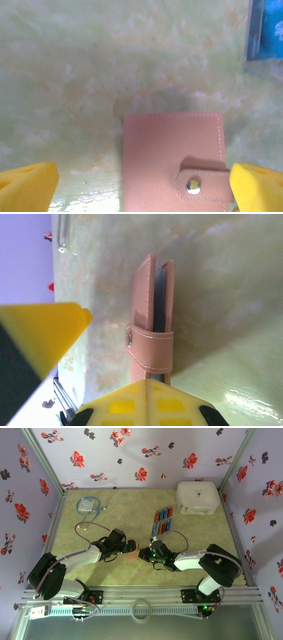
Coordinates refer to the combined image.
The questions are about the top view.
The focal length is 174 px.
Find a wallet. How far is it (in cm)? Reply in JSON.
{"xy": [172, 159], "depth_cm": 12.5}
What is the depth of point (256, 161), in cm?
20.0
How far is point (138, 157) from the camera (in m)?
0.128
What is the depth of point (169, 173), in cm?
12.4
